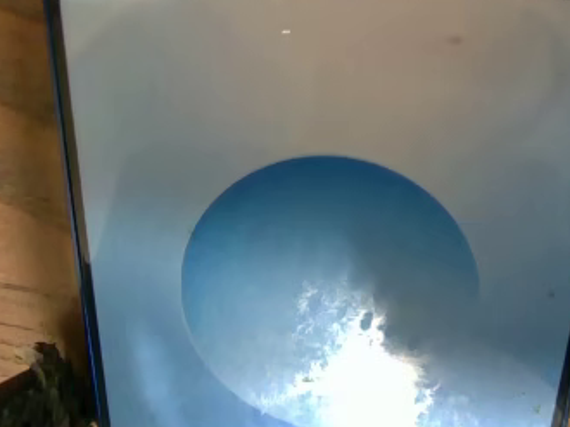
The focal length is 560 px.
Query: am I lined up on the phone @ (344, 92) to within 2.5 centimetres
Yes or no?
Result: no
